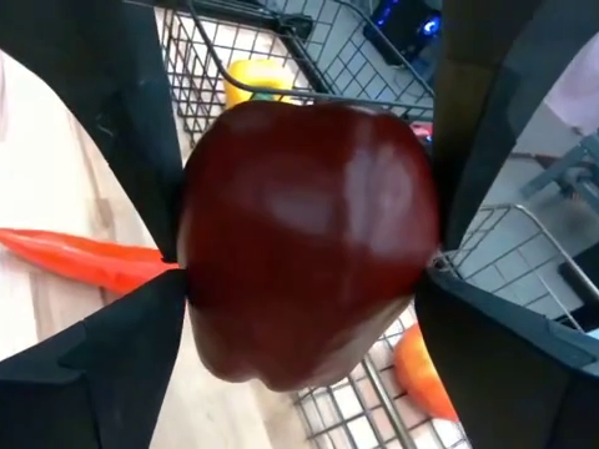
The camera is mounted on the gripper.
In camera coordinates, the spot at pixel (544, 383) has a depth of 2.7 in.
In camera coordinates, the spot at pixel (130, 171) has a depth of 3.9 in.
In camera coordinates, the spot at pixel (308, 173) has a depth of 3.7 in.
In camera coordinates, the spot at pixel (66, 116) has a depth of 14.7 in.
In camera coordinates, the spot at pixel (283, 46) has a depth of 25.8 in.
